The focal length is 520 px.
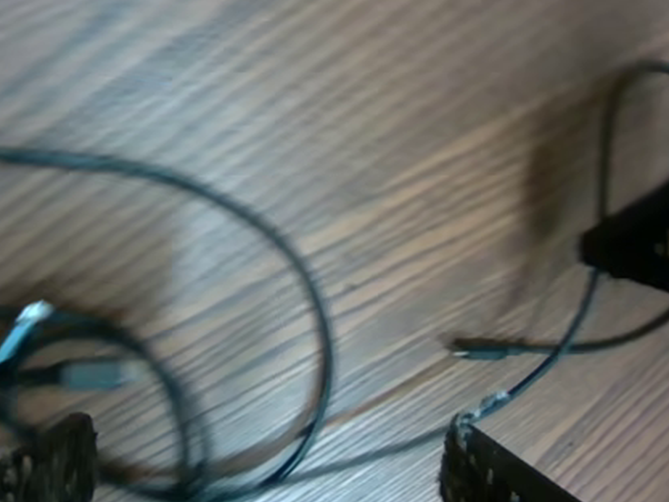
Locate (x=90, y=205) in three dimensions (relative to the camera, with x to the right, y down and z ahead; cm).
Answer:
(-9.7, -1.8, 20.0)

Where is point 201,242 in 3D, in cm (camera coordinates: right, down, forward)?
(-5.6, -0.4, 21.7)

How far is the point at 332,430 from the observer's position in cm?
24.6

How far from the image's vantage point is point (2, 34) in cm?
18.4

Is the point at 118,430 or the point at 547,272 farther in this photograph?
the point at 547,272

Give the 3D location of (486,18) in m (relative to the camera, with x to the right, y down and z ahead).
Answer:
(0.072, -0.111, 0.259)

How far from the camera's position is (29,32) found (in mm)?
188

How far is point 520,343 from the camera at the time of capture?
11.05 inches

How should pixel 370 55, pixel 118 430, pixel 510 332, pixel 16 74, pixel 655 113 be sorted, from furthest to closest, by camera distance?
pixel 655 113 > pixel 510 332 > pixel 370 55 > pixel 118 430 > pixel 16 74

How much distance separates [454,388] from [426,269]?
63 millimetres

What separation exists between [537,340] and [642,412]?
0.088 m

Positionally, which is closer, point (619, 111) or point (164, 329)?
point (164, 329)

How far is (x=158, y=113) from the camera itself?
0.679 ft

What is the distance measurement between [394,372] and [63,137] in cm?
18.0

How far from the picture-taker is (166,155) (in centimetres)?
20.9

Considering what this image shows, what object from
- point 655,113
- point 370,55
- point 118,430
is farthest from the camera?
point 655,113

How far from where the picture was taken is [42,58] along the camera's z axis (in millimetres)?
190

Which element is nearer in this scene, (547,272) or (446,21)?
(446,21)

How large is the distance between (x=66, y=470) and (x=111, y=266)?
0.139 meters

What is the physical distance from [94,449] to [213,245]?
13.6cm

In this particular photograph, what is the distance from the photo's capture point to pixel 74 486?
0.080 metres

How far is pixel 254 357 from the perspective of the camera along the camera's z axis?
229mm
